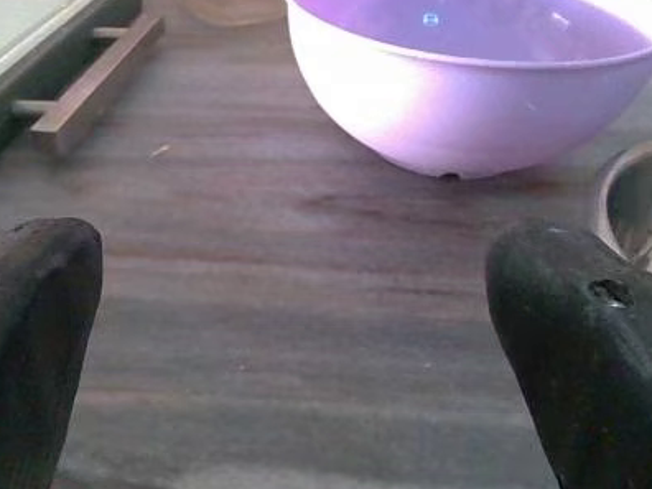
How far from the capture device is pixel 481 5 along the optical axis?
295 millimetres

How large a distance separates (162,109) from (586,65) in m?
0.18

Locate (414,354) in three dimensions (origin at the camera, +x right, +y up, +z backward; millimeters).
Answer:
(23, -30, -186)

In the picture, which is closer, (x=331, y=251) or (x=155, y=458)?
(x=155, y=458)

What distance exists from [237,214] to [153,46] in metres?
0.17

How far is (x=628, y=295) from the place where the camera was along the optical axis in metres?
0.08

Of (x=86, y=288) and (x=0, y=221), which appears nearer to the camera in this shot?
(x=86, y=288)

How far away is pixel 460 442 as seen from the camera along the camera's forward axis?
0.17 metres

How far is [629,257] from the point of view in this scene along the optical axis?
0.677ft

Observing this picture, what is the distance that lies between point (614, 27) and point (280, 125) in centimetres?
13.5

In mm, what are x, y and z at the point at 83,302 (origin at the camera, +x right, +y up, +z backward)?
(-34, -8, -89)

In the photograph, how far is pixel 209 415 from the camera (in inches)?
6.50

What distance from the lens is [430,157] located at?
0.23 m

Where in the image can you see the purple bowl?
(476, 58)

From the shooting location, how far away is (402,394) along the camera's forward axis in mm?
175

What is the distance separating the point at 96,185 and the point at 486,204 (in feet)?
0.47

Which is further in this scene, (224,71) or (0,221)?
(224,71)

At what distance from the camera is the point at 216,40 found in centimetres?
35.9
